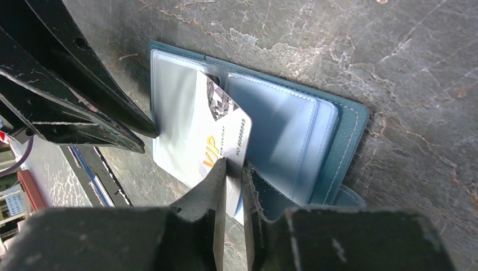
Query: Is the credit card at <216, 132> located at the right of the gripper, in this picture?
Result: no
